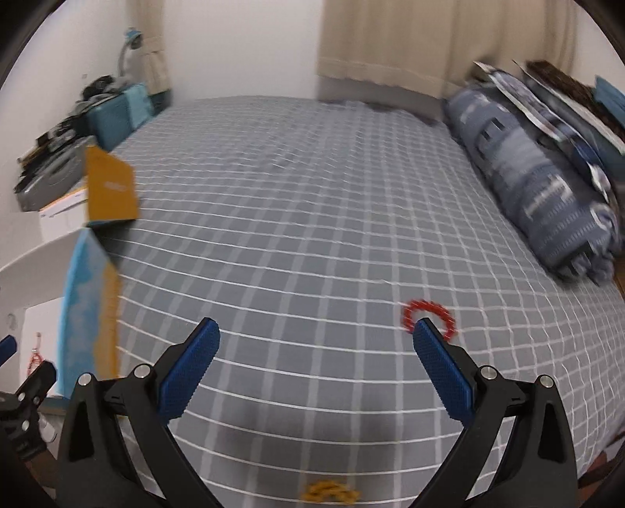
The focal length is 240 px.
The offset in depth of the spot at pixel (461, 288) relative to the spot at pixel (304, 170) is -24.1 cm.
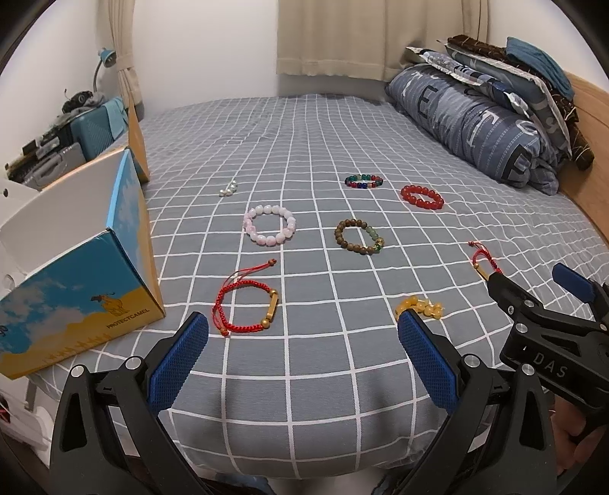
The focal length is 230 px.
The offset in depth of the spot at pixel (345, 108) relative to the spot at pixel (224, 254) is 65.7 cm.
